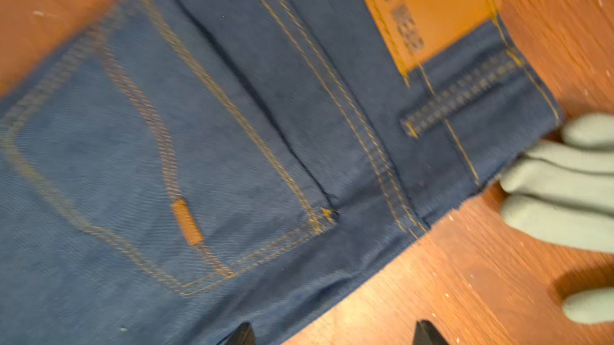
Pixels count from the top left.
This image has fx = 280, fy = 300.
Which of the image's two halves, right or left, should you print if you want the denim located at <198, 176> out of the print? Right
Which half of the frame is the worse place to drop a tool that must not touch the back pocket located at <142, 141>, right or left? Left
